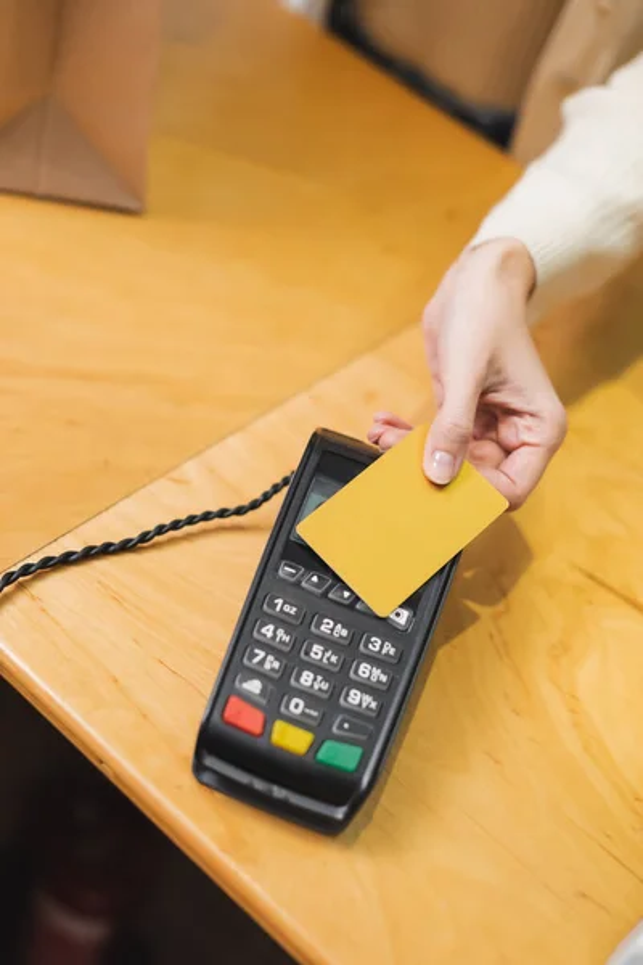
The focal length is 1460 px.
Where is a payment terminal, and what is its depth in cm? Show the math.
Position in the image: (312, 668)
Opposite edges: (290, 819), (351, 439)
Size in pixels = sqrt((351 - 290)**2 + (819 - 439)**2) = 385 px
True size ~ 16.8 cm
Depth = focal length * true size / size in pixels = 1460 * 16.8 / 385 = 63.7 cm
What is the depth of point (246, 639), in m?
0.65
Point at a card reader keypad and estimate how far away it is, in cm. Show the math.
Position in the image: (317, 669)
Opposite edges: (304, 756), (330, 578)
Size in pixels = sqrt((330 - 304)**2 + (756 - 578)**2) = 180 px
True size ~ 7.9 cm
Depth = focal length * true size / size in pixels = 1460 * 7.9 / 180 = 64.1 cm
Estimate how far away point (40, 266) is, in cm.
82.5
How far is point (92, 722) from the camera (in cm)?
64.3
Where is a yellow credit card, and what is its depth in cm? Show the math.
Position in the image: (399, 525)
Opposite edges: (323, 560), (487, 481)
Size in pixels = sqrt((487 - 323)**2 + (560 - 481)**2) = 182 px
True size ~ 8.4 cm
Depth = focal length * true size / size in pixels = 1460 * 8.4 / 182 = 67.4 cm
